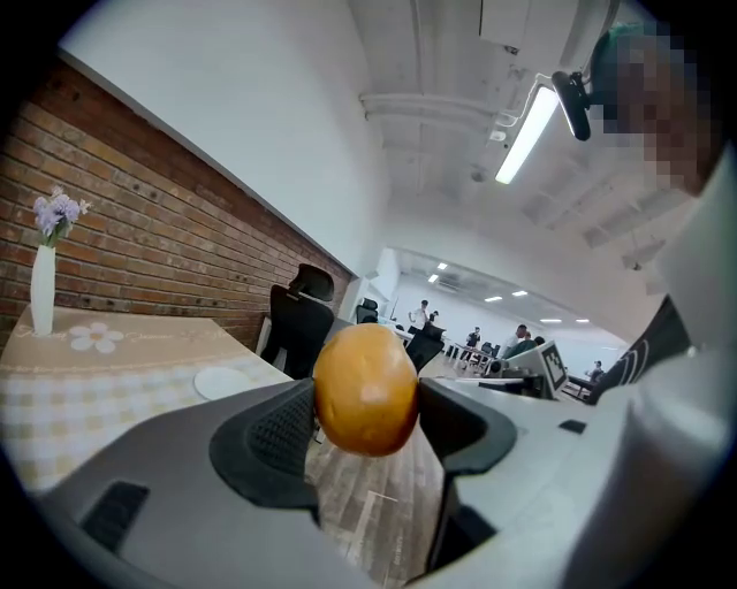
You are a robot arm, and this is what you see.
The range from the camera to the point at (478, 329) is 5.20 metres.
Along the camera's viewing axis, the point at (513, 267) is 2.40 metres out.
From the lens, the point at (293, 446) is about 0.06 metres away.
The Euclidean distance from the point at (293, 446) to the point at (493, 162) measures 2.74 metres.
